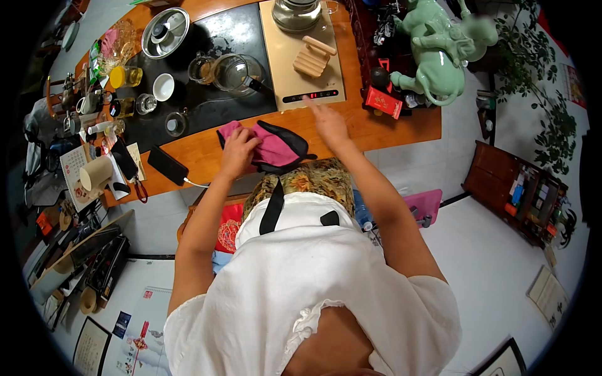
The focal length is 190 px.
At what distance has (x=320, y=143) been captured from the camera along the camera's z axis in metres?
0.570

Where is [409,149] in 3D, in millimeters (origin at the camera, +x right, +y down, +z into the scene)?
(890, -231, 1406)

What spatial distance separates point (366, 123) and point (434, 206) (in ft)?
4.057

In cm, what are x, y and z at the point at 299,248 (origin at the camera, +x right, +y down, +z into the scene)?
(-0.3, 10.8, 28.1)

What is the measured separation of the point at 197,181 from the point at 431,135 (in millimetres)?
850

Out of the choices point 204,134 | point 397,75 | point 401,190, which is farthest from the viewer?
point 401,190

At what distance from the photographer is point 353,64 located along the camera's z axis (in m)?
0.505

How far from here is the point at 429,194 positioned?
50.29 inches

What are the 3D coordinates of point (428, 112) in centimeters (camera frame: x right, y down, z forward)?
(44.4, -22.8, 54.1)

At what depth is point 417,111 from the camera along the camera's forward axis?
537 mm

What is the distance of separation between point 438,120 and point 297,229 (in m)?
0.637

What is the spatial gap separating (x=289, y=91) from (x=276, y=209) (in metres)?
0.325

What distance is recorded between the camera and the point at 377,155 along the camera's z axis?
4.667ft

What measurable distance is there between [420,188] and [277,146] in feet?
4.774

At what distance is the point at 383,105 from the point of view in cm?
44.8

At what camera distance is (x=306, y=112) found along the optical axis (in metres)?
0.538

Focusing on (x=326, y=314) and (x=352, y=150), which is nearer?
(x=326, y=314)

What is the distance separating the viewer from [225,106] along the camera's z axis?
510 millimetres

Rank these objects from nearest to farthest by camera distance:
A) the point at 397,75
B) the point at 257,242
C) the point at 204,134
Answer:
1. the point at 257,242
2. the point at 397,75
3. the point at 204,134

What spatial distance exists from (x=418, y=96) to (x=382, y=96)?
105 millimetres

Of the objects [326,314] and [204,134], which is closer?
[326,314]

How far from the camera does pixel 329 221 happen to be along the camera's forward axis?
14.33 inches
